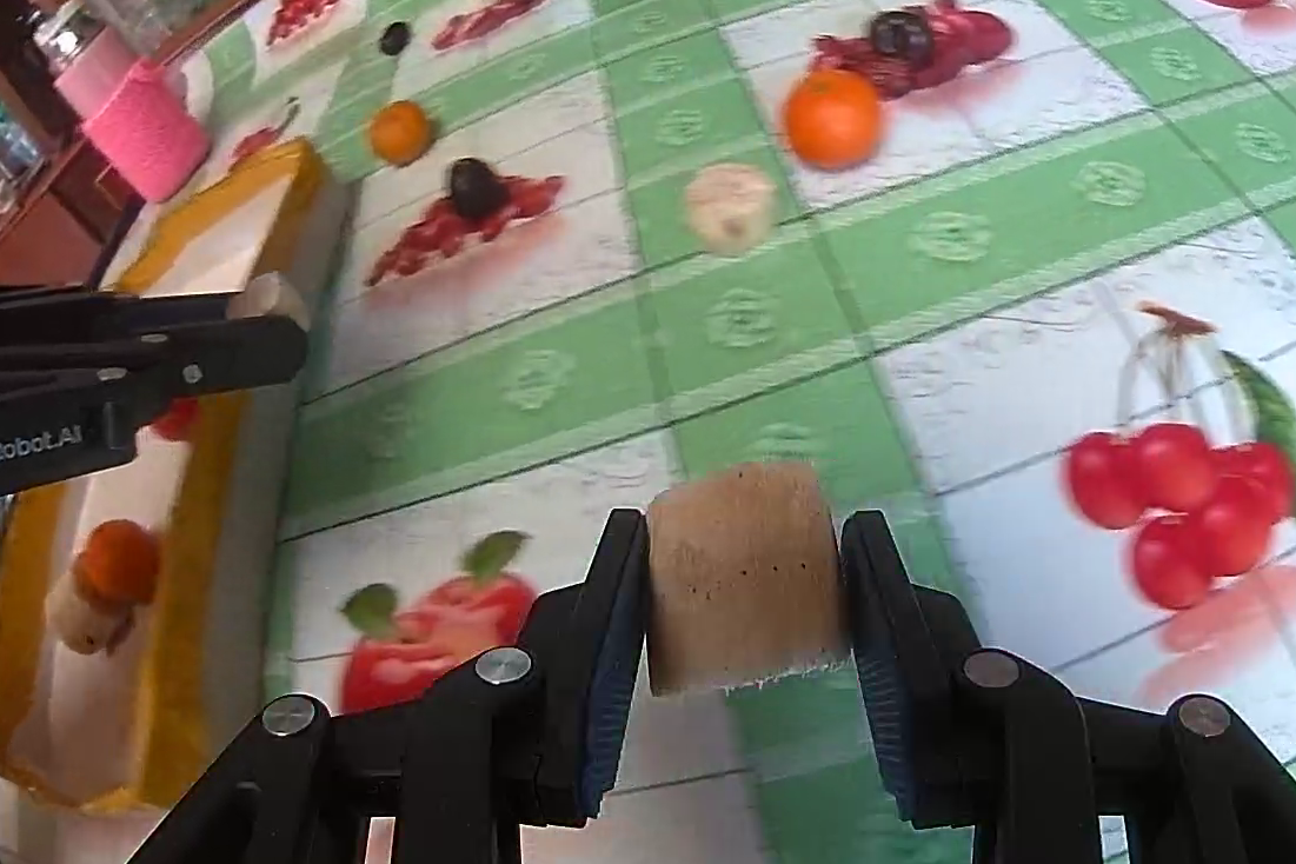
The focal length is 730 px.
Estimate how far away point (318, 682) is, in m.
0.173
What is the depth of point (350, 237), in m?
0.302
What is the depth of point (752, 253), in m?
0.229
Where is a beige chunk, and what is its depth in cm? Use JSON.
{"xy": [746, 590], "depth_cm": 9.5}
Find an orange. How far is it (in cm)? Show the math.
Position in the image: (832, 112)
Opposite edges: (783, 118), (883, 118)
Size in the image = 883 − 783 = 100 px
Real size ≈ 3.3 cm
Depth = focal length × real size ÷ size in the image = 730 × 3.3 ÷ 100 = 24.1 cm
